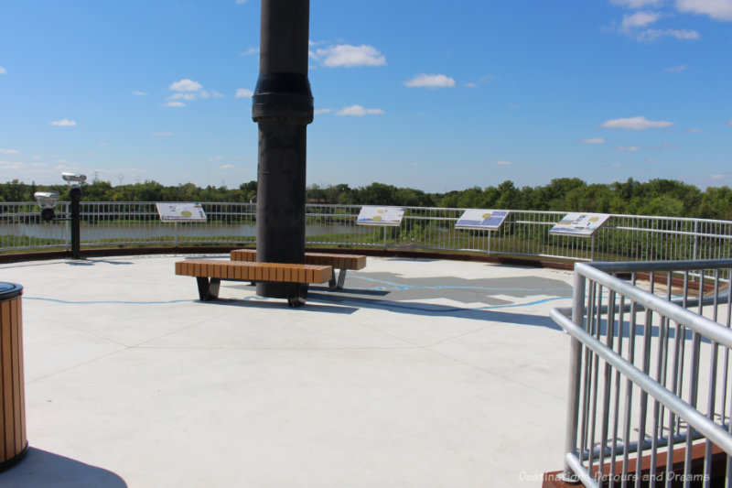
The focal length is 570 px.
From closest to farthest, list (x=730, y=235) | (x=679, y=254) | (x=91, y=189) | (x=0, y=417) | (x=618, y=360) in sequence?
(x=618, y=360), (x=0, y=417), (x=730, y=235), (x=679, y=254), (x=91, y=189)

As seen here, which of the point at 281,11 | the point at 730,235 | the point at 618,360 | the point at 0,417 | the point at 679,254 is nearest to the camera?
the point at 618,360

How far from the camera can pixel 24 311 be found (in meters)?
7.65

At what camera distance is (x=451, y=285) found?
11.0 m

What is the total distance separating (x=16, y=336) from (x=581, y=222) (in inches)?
511

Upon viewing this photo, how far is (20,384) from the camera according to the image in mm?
3508

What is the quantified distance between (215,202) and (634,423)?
46.1ft

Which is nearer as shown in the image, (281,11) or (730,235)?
(281,11)

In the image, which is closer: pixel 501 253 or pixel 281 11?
pixel 281 11

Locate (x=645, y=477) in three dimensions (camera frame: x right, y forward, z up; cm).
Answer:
(136, 276, -114)

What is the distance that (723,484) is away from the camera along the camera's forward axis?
3.12 metres

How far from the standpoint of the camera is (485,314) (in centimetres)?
820

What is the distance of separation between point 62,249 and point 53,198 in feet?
5.54

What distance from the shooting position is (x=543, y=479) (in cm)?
326

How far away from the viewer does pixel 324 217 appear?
17188 mm

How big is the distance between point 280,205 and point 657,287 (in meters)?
7.84

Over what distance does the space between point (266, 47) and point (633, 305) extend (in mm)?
7564

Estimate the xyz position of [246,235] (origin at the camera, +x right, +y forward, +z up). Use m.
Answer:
(-3.58, 16.97, 0.25)

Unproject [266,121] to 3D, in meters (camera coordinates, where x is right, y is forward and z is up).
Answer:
(-1.57, 8.93, 1.93)

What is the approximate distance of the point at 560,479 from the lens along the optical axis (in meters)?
2.97

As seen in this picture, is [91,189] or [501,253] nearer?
[501,253]

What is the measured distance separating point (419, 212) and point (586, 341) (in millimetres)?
14275

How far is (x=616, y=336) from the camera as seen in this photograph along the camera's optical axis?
21.7 ft
